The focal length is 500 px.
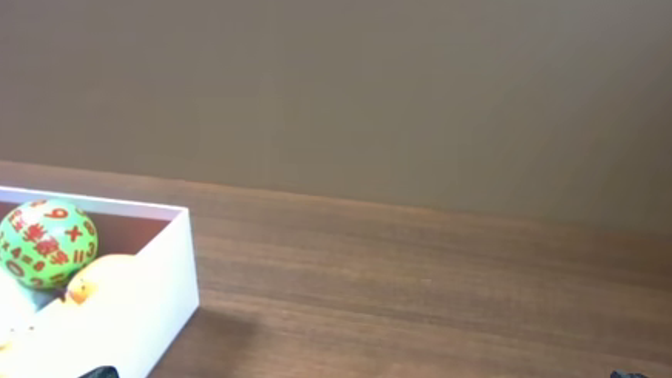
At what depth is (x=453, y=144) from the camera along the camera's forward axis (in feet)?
1.958

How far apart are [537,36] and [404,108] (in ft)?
0.543

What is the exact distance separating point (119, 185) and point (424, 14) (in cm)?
43.7

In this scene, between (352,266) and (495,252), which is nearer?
(352,266)

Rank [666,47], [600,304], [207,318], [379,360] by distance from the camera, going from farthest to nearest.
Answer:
[666,47] > [600,304] > [207,318] > [379,360]

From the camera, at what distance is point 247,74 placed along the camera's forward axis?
24.40 inches

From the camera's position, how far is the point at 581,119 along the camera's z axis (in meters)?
0.553

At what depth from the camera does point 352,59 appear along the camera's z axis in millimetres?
585

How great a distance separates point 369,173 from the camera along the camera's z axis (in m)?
0.635

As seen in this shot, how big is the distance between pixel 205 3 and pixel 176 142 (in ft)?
0.595

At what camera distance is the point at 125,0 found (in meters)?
0.617

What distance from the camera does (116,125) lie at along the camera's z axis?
68.4cm

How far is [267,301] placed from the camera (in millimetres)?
442

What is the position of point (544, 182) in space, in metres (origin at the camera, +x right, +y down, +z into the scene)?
(0.255, -0.008, 0.591)

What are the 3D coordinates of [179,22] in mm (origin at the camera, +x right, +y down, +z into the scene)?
(-182, -195, 612)

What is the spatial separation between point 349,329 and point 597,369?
0.650ft

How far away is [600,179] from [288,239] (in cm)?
37.4

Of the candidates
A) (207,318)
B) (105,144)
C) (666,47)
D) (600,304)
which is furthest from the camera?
(105,144)

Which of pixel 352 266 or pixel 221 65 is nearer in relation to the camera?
pixel 352 266

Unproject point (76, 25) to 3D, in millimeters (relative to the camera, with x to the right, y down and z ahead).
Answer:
(-314, -198, 643)

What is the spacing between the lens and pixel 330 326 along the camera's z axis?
411mm

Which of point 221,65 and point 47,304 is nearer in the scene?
point 47,304

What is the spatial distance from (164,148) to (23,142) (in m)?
0.208
